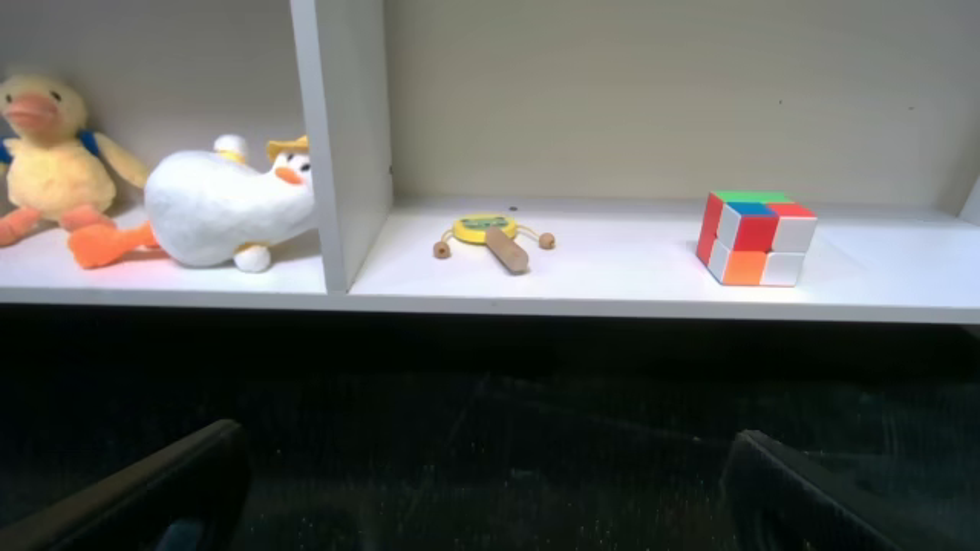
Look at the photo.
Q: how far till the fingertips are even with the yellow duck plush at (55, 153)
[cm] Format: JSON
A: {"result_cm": 29.8}
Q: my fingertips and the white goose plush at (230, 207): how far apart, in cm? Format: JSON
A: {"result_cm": 28.3}
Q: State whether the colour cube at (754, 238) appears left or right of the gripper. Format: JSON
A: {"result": "right"}
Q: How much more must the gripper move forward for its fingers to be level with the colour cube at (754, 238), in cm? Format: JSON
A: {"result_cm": 22.5}
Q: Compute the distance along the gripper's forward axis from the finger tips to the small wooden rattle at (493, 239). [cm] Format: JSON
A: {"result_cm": 27.3}
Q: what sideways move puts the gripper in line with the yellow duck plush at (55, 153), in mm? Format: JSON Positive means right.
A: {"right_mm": -332}
